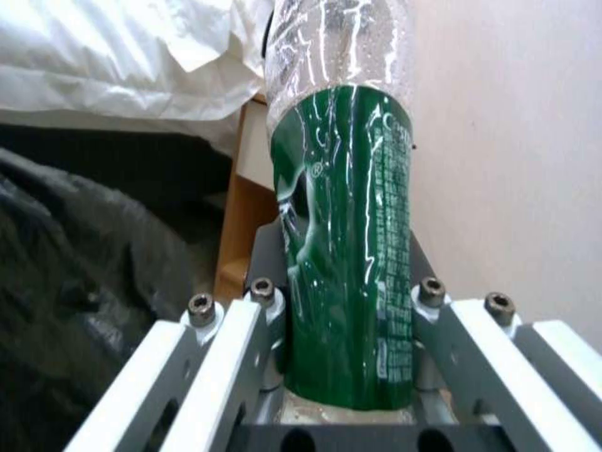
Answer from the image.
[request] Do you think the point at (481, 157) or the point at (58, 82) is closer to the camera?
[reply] point at (58, 82)
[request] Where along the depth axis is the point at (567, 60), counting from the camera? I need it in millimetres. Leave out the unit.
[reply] 828
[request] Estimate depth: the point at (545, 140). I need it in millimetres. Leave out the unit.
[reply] 857
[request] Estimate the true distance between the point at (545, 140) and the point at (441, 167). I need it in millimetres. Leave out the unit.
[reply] 272
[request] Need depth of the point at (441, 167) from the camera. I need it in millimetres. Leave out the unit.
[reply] 956
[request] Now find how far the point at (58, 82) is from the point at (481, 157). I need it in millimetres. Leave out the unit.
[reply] 1009
